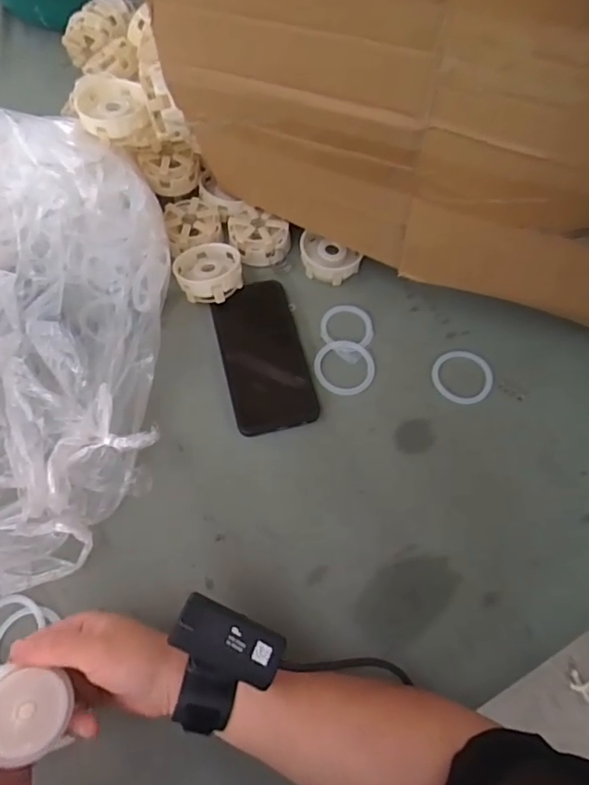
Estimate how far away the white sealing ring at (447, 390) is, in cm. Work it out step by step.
Opposite edges: (431, 378), (493, 378)
Physical size across the line of sight ≈ 6.2 cm
Apparent size = 493 - 431 = 62 px
Focal length ≈ 520 px
Distance = focal length * physical size / apparent size = 520 * 6.2 / 62 = 52.0 cm
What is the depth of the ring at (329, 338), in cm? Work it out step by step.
Opposite edges: (325, 312), (369, 346)
Physical size across the line of sight ≈ 5.6 cm
Apparent size = sqrt((369 - 325)^2 + (346 - 312)^2) = 56 px
Distance = focal length * physical size / apparent size = 520 * 5.6 / 56 = 52.0 cm
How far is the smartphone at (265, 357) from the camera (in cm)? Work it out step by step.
Opposite edges: (247, 284), (283, 430)
Physical size across the line of sight ≈ 14.7 cm
Apparent size = sqrt((283 - 247)^2 + (430 - 284)^2) = 150 px
Distance = focal length * physical size / apparent size = 520 * 14.7 / 150 = 51.0 cm
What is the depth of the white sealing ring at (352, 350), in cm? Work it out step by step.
Opposite edges: (313, 368), (375, 368)
Physical size across the line of sight ≈ 6.1 cm
Apparent size = 375 - 313 = 62 px
Distance = focal length * physical size / apparent size = 520 * 6.1 / 62 = 51.2 cm
